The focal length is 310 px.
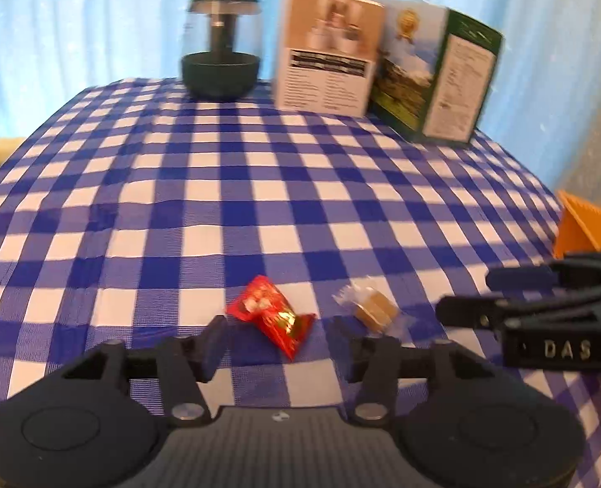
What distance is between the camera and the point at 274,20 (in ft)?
1.822

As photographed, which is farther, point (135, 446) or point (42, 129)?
point (42, 129)

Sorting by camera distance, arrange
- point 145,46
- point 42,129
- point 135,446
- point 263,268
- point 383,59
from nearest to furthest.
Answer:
point 135,446 < point 263,268 < point 42,129 < point 383,59 < point 145,46

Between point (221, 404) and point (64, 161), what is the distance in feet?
0.954

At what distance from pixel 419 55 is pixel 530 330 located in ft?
1.237

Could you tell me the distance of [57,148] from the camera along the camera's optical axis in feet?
0.878

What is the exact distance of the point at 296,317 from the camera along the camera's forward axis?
0.548 feet

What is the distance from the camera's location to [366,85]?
40.3 cm

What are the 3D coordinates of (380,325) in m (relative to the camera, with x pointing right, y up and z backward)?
(0.048, -0.048, -0.176)

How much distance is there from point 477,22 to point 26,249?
54.1 cm

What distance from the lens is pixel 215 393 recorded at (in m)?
0.141

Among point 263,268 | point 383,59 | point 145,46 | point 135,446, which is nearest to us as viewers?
point 135,446

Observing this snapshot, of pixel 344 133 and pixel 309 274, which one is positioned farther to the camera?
pixel 344 133

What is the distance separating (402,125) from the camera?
1.343ft

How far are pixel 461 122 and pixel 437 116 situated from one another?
0.049 meters

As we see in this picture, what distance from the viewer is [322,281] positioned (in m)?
0.205

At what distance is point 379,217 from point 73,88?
88.4 centimetres

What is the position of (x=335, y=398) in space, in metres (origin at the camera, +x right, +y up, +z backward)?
(0.019, -0.081, -0.149)

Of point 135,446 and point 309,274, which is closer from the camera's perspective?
point 135,446

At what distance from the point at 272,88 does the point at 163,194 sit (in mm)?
281

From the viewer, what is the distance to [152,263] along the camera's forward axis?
188 millimetres

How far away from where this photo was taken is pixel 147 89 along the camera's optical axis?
1.413ft

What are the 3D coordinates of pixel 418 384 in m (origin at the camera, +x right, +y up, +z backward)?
(0.070, -0.081, -0.160)
